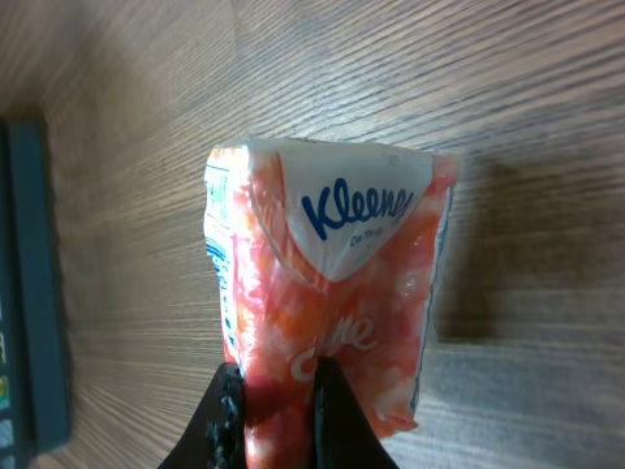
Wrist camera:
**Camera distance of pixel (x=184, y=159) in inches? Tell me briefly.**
It's roughly 8.9 inches from the lens.

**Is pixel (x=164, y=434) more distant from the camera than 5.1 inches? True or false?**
True.

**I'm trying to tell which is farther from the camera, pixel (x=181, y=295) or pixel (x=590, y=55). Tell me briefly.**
Pixel (x=181, y=295), by depth.

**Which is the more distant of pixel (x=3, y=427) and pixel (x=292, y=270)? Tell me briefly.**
It would be pixel (x=3, y=427).

